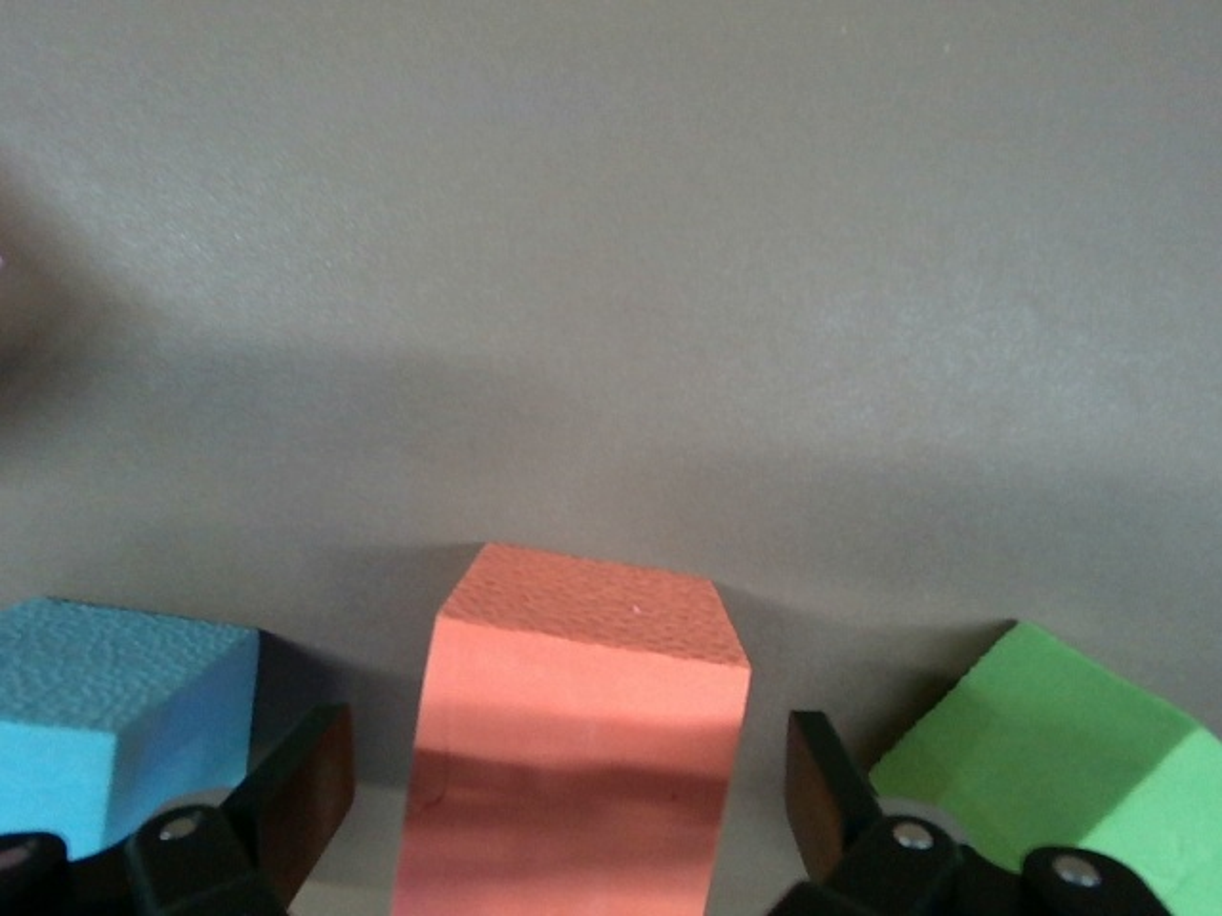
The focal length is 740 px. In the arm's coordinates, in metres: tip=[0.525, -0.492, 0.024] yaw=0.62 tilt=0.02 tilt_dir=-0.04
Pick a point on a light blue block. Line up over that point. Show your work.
Light blue block: at (125, 705)
Going straight down, the gripper lands at: (570, 745)
Gap right in the picture ~ -0.089 m
Gap up in the picture ~ 0.016 m
Picture right, in the arm's axes = (cos(yaw), sin(yaw)) = (cos(0.62), sin(0.62)) = (0.814, 0.581)
Picture up, in the arm's axes = (-sin(yaw), cos(yaw)) = (-0.581, 0.814)
Move = gap right * picture right + gap up * picture up = -0.089 * (0.814, 0.581) + 0.016 * (-0.581, 0.814) = (-0.082, -0.039) m
Target = tip + move = (0.525, -0.492) + (-0.082, -0.039) = (0.443, -0.531) m
Distance to move = sqrt((-0.082)**2 + (-0.039)**2) = 0.091 m
Lined up before moving (within 0.02 m)? 0.091 >= 0.02, so no
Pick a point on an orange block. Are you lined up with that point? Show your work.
Orange block: at (583, 701)
Going straight down, the gripper lands at: (570, 745)
Gap right in the picture ~ 0.004 m
Gap up in the picture ~ 0.022 m
Picture right, in the arm's axes = (cos(yaw), sin(yaw)) = (cos(0.62), sin(0.62)) = (0.814, 0.581)
Picture up, in the arm's axes = (-sin(yaw), cos(yaw)) = (-0.581, 0.814)
Move = gap right * picture right + gap up * picture up = 0.004 * (0.814, 0.581) + 0.022 * (-0.581, 0.814) = (-0.010, 0.020) m
Target = tip + move = (0.525, -0.492) + (-0.010, 0.020) = (0.515, -0.472) m
Distance to move = sqrt((-0.010)**2 + 0.020**2) = 0.022 m
Lined up (within 0.02 m)? 0.022 >= 0.02, so no
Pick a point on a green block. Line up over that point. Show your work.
Green block: at (1045, 752)
Going straight down, the gripper lands at: (570, 745)
Gap right in the picture ~ 0.105 m
Gap up in the picture ~ -0.004 m
Picture right, in the arm's axes = (cos(yaw), sin(yaw)) = (cos(0.62), sin(0.62)) = (0.814, 0.581)
Picture up, in the arm's axes = (-sin(yaw), cos(yaw)) = (-0.581, 0.814)
Move = gap right * picture right + gap up * picture up = 0.105 * (0.814, 0.581) + (-0.004) * (-0.581, 0.814) = (0.088, 0.058) m
Target = tip + move = (0.525, -0.492) + (0.088, 0.058) = (0.613, -0.434) m
Distance to move = sqrt(0.088**2 + 0.058**2) = 0.105 m
Lined up before moving (within 0.02 m)? 0.105 >= 0.02, so no
